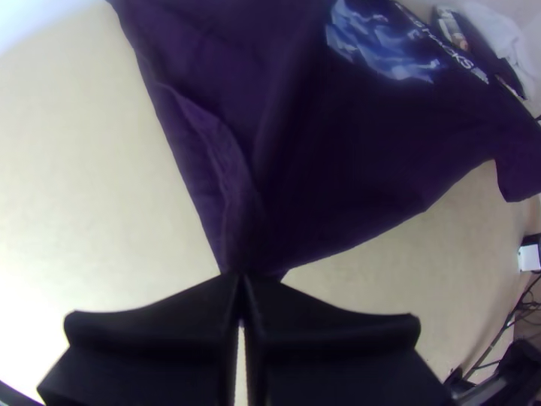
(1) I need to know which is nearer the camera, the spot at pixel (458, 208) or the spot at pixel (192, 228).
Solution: It looks like the spot at pixel (192, 228) is nearer.
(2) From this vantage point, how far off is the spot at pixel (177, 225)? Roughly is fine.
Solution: I'd say 22 centimeters.
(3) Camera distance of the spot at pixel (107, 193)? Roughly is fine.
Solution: Approximately 21 centimeters.
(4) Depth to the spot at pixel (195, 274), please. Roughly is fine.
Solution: 21 centimeters from the camera.
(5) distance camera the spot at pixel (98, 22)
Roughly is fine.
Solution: Its depth is about 24 centimeters.
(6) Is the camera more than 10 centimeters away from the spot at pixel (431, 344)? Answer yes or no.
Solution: Yes.
